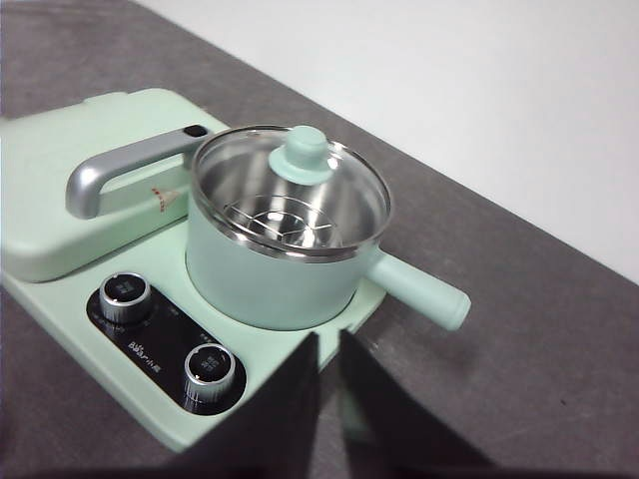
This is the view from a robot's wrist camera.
Query: From the tips of the fingers, how far forward along the approach axis is the steamer near 271,280 (inches)? Roughly is fine.
Result: 7 inches
Query: With a tolerance of 0.9 inches, is the gripper pointed at the lid near 291,195? Answer yes or no.
Result: No
Query: How far does the TCP still need to travel forward to reach the level of the lid near 291,195 (inches)? Roughly is fine.
Result: 11 inches
